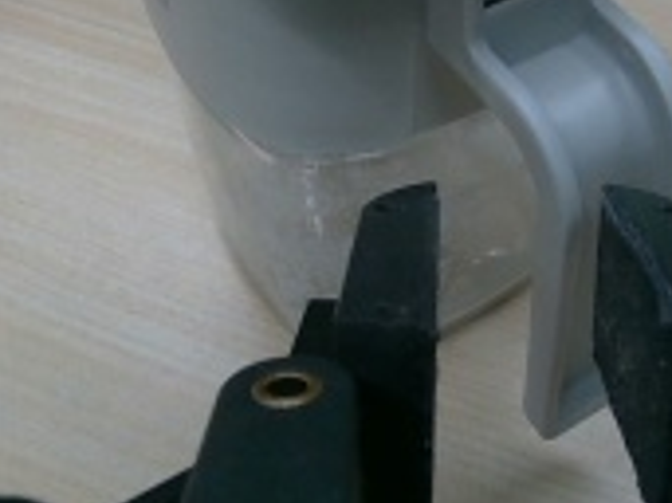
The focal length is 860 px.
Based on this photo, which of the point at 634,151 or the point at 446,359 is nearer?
the point at 634,151

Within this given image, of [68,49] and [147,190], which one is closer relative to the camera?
[147,190]

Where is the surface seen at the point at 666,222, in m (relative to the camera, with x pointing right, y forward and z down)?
(0.035, 0.087, -0.003)

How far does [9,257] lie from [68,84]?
2.25 inches

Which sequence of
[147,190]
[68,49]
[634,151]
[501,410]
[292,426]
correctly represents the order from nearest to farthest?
[292,426] < [634,151] < [501,410] < [147,190] < [68,49]

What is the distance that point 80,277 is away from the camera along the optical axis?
0.205 meters

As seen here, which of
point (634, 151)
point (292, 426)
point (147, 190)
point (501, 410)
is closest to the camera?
point (292, 426)

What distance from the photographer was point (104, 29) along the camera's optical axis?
0.255 m

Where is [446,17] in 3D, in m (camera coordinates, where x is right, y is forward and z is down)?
(0.014, 0.108, -0.030)

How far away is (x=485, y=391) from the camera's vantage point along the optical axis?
179 millimetres

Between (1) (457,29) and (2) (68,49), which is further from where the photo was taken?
(2) (68,49)

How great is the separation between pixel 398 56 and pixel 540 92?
0.025 metres

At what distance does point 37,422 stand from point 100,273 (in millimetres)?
36

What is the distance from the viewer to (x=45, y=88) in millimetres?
242

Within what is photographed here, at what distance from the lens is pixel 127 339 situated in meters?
0.193

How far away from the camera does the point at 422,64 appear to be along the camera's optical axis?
12.1cm

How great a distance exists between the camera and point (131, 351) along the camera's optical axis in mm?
192

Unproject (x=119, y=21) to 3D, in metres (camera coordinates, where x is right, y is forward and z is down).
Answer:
(-0.062, 0.256, -0.068)

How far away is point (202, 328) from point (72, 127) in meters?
0.074

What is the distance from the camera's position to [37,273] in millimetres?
206

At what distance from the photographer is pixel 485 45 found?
107 mm

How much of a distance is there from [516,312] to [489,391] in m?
0.020

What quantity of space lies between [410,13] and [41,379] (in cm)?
12.1
